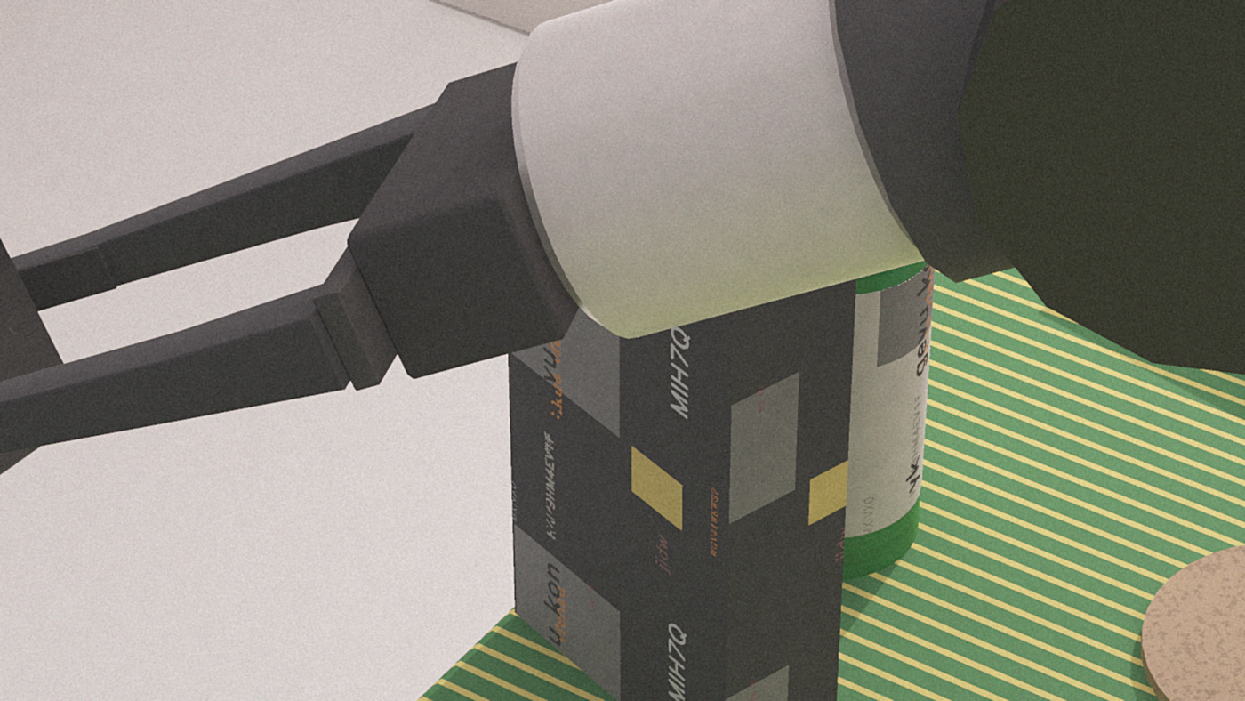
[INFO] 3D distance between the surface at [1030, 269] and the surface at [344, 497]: 56 in.
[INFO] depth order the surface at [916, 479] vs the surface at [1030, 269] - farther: The surface at [916, 479].
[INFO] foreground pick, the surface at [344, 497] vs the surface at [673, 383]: The surface at [673, 383].
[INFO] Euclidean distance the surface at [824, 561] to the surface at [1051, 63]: 11 in.
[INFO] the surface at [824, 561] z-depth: 34 in.
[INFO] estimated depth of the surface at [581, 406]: 35 in.
